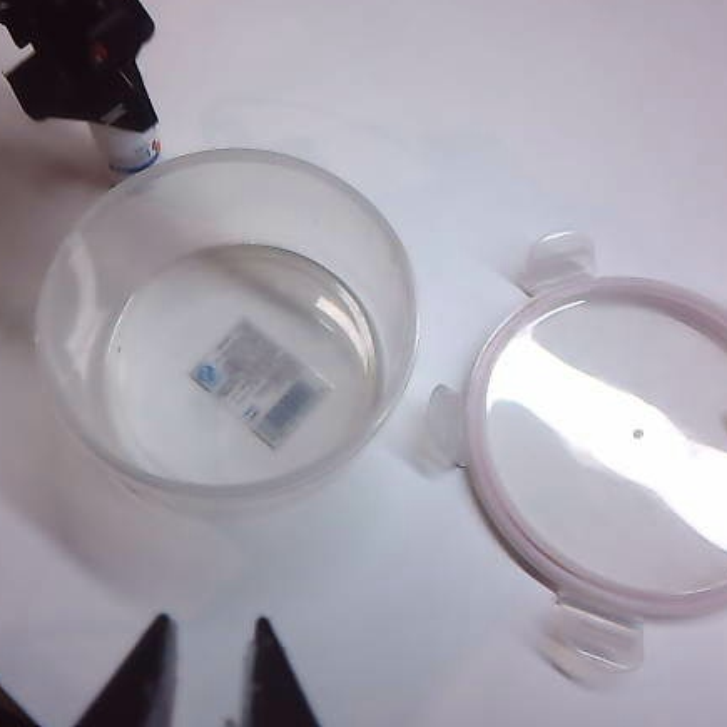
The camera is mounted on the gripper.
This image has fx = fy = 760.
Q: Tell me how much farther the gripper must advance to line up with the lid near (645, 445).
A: Something like 21 centimetres.
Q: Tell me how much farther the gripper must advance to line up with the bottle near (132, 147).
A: Something like 31 centimetres.
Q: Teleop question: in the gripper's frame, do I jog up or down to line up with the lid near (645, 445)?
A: You'd move down.
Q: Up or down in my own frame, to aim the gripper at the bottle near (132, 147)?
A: Go down.
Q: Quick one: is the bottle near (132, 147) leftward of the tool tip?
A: Yes
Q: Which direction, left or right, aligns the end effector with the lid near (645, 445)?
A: Right!
